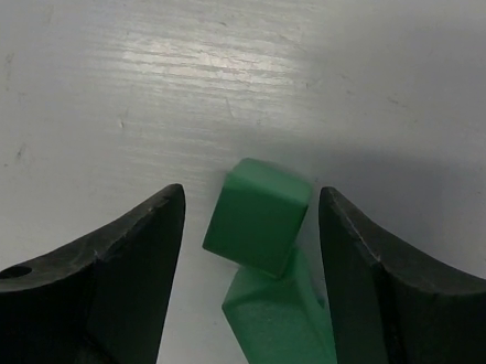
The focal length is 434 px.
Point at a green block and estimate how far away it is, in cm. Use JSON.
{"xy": [257, 217], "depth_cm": 14.5}
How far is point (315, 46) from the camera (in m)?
0.16
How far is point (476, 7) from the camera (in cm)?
15.2
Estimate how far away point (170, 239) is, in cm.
13.0
